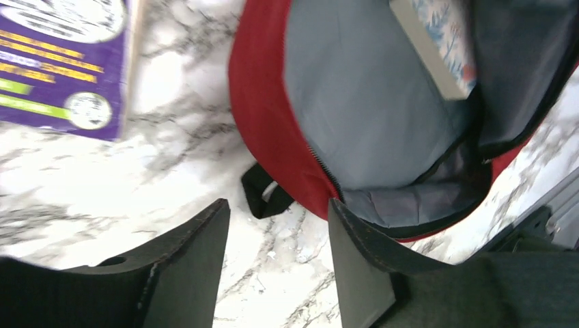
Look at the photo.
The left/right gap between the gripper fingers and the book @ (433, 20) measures 5.5 inches to the right.
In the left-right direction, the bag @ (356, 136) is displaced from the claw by 2.8 inches to the right.
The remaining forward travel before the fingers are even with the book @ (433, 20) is 7.7 inches.
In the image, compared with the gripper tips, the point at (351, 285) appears lower.
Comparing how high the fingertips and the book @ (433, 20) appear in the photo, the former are lower.
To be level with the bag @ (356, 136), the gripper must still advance 5.0 inches.
